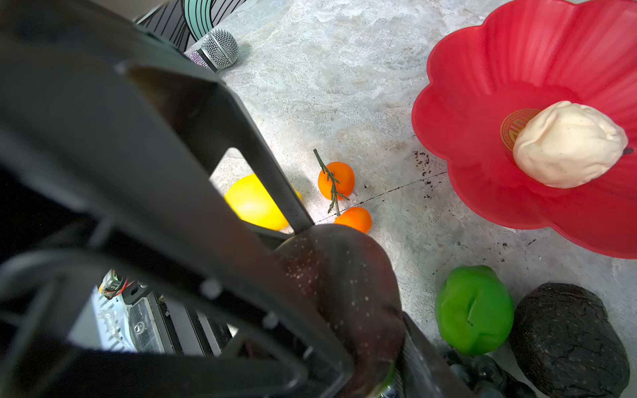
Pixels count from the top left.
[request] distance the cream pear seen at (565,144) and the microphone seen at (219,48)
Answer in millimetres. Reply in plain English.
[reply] ~439 mm
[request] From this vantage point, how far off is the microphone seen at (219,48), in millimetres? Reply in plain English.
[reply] Roughly 353 mm.
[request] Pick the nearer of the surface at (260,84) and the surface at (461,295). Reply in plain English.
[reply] Closer: the surface at (461,295)
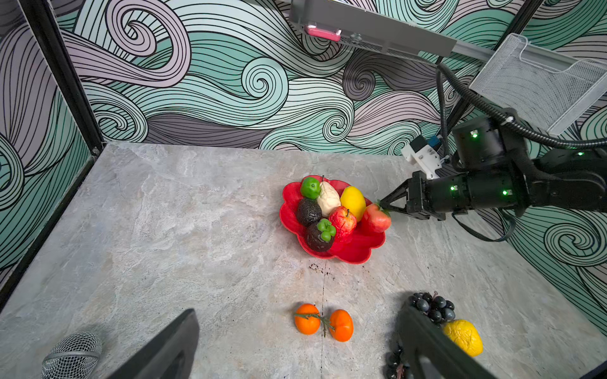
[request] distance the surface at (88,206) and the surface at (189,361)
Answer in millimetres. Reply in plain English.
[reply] ~518 mm
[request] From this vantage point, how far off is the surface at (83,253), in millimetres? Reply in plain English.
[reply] Roughly 367 mm.
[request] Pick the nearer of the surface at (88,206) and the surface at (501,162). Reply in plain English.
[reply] Closer: the surface at (501,162)
